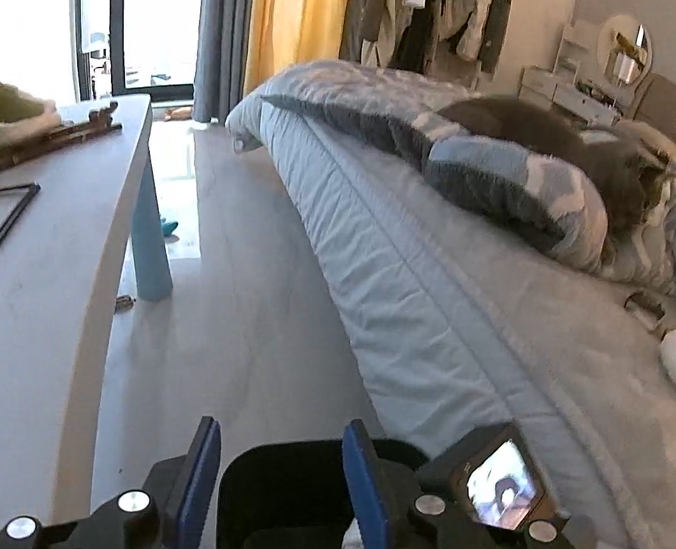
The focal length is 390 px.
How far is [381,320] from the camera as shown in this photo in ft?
1.629

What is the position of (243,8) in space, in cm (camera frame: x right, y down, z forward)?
(-36.3, -122.2, 143.9)

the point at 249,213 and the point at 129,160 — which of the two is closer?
the point at 129,160

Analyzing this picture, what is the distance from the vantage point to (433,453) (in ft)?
1.227

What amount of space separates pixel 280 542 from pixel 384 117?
0.644m

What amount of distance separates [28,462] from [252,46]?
1851 millimetres

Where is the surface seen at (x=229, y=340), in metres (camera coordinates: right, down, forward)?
(-0.222, 0.134, 0.778)

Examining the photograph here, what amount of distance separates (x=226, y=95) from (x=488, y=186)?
1644 mm

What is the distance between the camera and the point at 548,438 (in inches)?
10.56

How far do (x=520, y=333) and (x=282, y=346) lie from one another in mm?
561

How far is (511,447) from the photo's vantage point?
0.657 ft

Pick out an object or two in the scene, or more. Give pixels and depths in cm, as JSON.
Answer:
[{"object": "bed", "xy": [443, 316], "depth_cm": 40.4}]

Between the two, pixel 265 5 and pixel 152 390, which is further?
pixel 265 5

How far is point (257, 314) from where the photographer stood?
0.853 m

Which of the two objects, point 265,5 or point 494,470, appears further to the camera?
point 265,5

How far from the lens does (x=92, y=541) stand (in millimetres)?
50

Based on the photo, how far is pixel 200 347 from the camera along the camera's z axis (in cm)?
74.9

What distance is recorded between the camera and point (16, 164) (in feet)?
1.122
